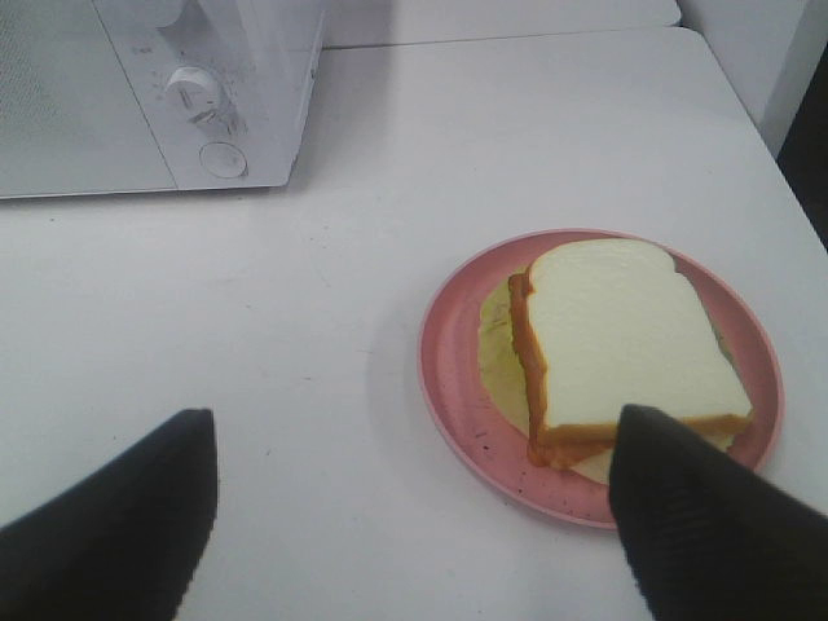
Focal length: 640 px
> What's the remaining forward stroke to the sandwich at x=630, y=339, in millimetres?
I'd say 226mm.
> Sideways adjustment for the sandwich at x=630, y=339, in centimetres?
12.7cm right, more or less.
